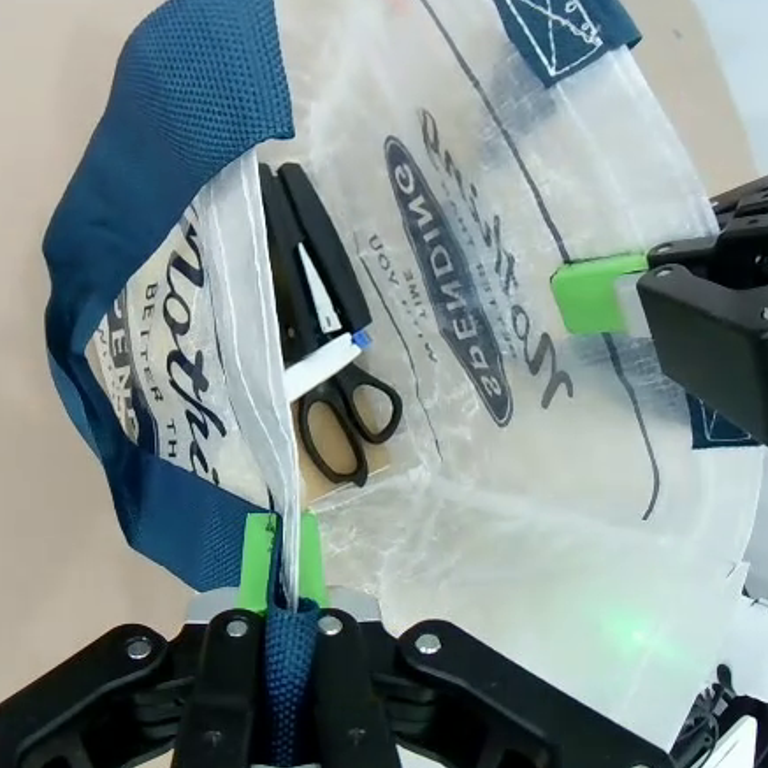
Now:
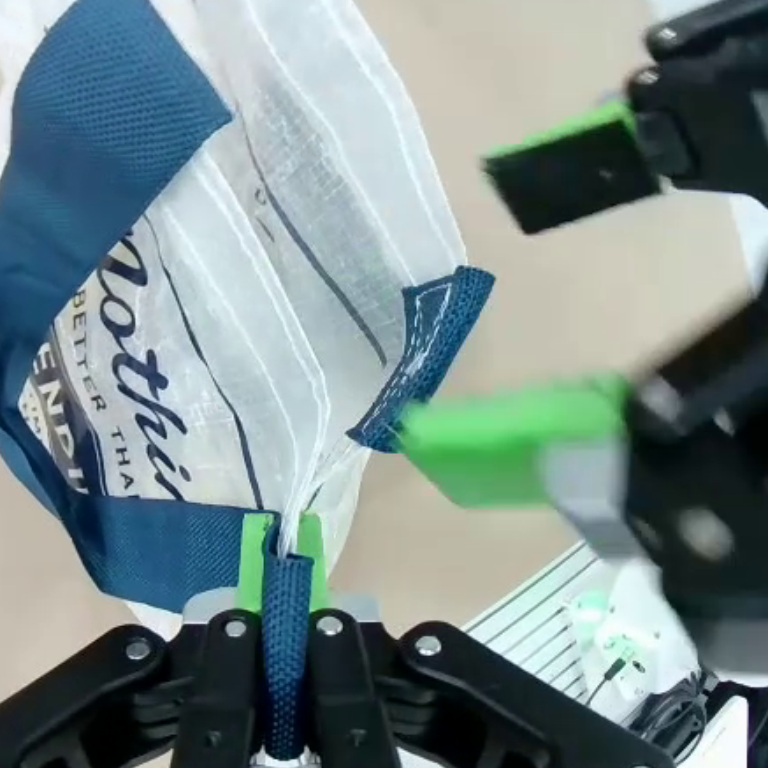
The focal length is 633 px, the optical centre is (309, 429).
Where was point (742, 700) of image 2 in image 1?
[752, 720]
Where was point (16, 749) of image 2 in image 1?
on the gripper
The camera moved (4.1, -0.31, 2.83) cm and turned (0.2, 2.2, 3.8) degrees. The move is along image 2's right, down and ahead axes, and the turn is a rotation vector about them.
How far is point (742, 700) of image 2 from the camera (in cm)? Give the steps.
In image 1: (752, 720)
Lens distortion: too large to triangulate
Estimated depth ≈ 97.0 cm
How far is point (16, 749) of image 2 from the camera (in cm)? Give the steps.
In image 1: it moves with the camera, so can't triangulate
Estimated depth ≈ 8.0 cm
